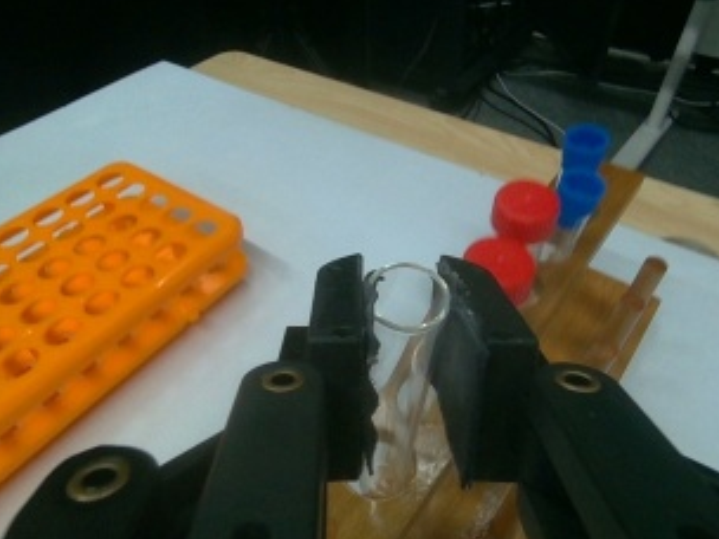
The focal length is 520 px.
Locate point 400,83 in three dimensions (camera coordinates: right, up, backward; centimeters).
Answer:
(12.8, 58.1, -161.5)

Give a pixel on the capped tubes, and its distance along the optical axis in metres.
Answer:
(512, 232), 0.167 metres

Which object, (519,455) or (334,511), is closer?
(519,455)

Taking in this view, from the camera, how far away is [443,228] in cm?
36.0

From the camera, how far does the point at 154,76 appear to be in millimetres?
549

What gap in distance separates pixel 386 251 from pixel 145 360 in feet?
0.534

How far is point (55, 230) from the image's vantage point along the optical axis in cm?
29.9

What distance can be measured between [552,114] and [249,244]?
1.584 m

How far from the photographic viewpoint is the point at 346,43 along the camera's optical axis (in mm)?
1547

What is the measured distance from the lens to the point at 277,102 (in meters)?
0.495

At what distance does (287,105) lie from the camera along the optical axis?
493mm

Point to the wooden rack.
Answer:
(606, 310)

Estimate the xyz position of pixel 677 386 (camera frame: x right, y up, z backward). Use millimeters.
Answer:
(163, -60, -265)

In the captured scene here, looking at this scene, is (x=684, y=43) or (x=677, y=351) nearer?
(x=677, y=351)

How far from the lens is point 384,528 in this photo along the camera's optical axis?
13.4cm

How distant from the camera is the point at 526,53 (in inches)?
77.98

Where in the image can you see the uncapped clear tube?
(400, 369)

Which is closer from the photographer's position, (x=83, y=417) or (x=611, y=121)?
(x=83, y=417)

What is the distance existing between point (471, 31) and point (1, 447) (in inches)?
67.11

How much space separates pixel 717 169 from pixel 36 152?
64.36 inches
